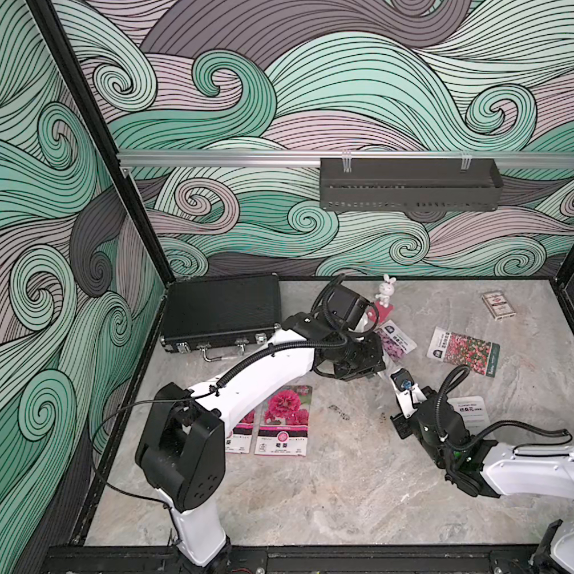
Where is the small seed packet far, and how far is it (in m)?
(499, 307), 1.145 m
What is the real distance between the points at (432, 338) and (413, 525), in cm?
46.1
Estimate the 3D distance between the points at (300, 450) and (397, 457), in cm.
21.1
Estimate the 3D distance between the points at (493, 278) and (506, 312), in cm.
17.2
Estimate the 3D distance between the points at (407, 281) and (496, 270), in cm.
27.9
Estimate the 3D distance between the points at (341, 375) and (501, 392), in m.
0.44
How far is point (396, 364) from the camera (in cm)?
104.2
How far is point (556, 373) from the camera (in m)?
1.03
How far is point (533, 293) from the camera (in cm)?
120.9
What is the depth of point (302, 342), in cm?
59.9
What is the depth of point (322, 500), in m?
0.84
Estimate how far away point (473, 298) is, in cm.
119.8
